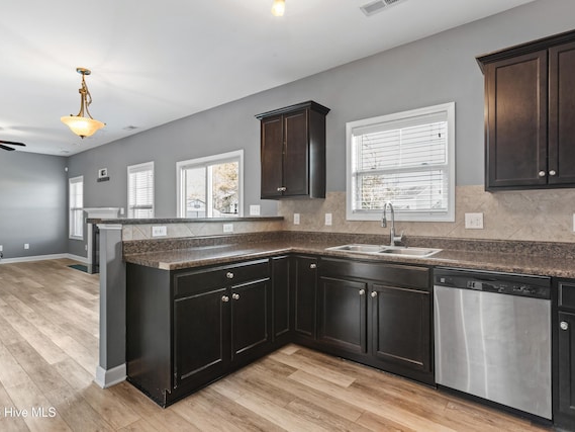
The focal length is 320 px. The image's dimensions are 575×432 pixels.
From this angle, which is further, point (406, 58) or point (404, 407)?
point (406, 58)

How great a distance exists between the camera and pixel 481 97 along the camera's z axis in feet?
8.66

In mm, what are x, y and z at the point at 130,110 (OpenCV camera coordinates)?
(-2410, -1616, 4941)

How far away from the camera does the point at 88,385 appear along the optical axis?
231 centimetres

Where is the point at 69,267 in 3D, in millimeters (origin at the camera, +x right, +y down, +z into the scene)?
(-4859, 1147, 7148)

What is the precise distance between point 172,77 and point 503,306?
12.7 ft

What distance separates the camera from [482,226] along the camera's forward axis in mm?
2614

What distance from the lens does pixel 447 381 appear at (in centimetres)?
219

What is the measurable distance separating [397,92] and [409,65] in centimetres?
26

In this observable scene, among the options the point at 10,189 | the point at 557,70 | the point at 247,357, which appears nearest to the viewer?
the point at 557,70

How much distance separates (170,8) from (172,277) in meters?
2.07

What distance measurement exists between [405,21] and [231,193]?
2933 millimetres

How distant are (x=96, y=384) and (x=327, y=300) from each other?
1.85 m

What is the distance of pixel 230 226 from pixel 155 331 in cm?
129

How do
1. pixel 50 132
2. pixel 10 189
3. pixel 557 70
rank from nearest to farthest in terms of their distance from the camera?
pixel 557 70 → pixel 50 132 → pixel 10 189

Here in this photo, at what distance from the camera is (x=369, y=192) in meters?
3.29

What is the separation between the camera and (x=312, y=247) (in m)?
3.06

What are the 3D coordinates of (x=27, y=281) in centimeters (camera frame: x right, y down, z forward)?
(-458, 116, 566)

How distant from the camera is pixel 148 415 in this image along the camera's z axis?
1.98 m

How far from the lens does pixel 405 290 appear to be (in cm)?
234

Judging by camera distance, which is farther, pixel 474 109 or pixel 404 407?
pixel 474 109

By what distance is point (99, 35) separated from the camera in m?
2.87

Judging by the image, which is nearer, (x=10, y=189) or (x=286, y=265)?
(x=286, y=265)
